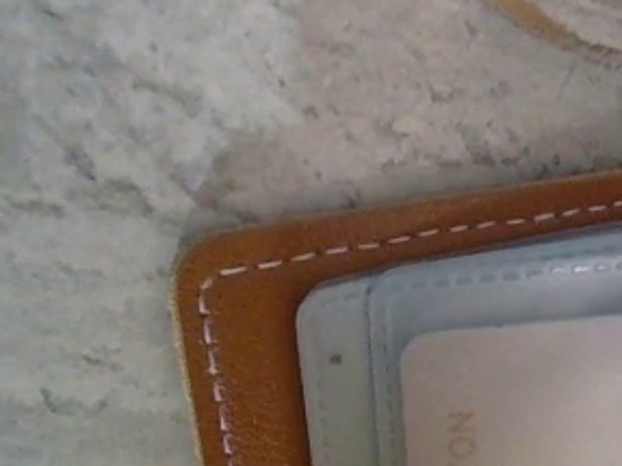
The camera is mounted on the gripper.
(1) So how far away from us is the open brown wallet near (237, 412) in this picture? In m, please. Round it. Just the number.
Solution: 0.08
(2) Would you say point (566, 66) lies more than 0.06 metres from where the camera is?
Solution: yep
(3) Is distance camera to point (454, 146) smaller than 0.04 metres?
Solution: nope
